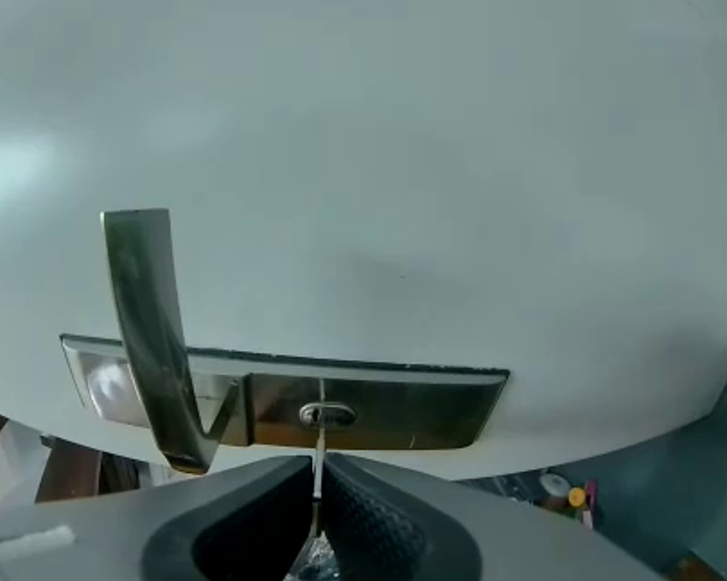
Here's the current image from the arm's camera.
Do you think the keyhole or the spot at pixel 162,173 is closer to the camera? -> It's the spot at pixel 162,173.
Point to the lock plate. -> 429,409
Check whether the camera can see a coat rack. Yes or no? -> No
